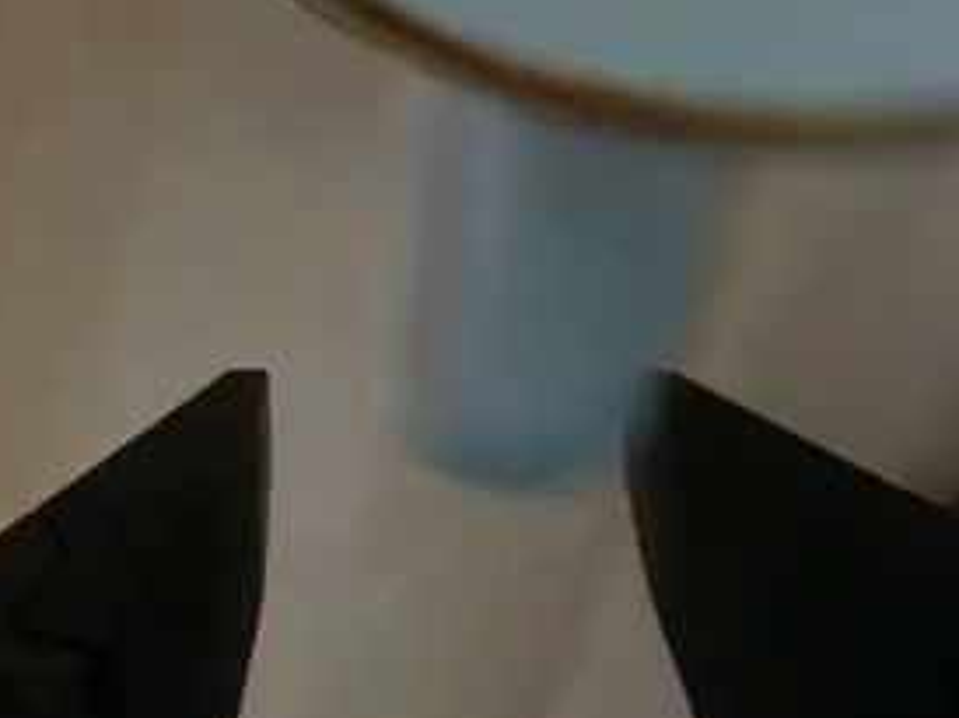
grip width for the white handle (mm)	47
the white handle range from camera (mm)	189
